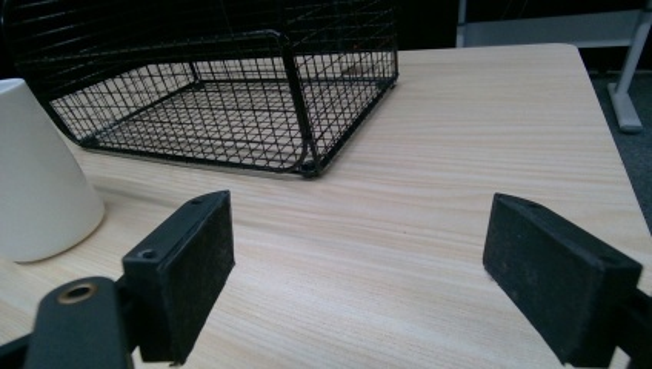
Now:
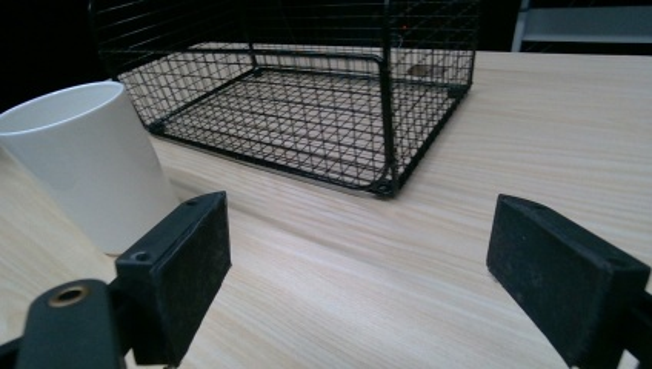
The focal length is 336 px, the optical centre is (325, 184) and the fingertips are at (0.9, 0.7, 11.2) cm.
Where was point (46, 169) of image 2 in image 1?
out of view
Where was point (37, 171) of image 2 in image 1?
out of view
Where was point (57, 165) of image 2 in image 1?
out of view
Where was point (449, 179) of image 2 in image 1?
[374, 156]
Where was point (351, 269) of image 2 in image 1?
[273, 244]
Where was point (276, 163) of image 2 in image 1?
[205, 159]
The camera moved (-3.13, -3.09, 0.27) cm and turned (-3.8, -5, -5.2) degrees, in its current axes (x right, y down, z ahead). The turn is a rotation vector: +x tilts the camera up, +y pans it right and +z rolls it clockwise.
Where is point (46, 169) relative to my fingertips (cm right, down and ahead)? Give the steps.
Same point in image 1: out of view, so can't triangulate
Depth ≈ 18.4 cm
Right of the camera ≈ -15.5 cm
Down from the camera ≈ -0.8 cm
Offset = (right, down, depth) − fingertips = (-15.5, -0.8, 18.4) − (0.9, 0.7, 11.2) = (-16.4, -1.5, 7.2) cm
If I closed now, would that point be between the fingertips? no
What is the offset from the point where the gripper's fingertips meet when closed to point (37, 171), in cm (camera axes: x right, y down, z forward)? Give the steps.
Same point in image 1: out of view, so can't triangulate
Depth ≈ 18.5 cm
Right of the camera ≈ -16.1 cm
Down from the camera ≈ -0.7 cm
Offset = (right, down, depth) − fingertips = (-16.1, -0.7, 18.5) − (0.9, 0.7, 11.2) = (-17.0, -1.4, 7.3) cm
If I closed now, would that point be between the fingertips? no
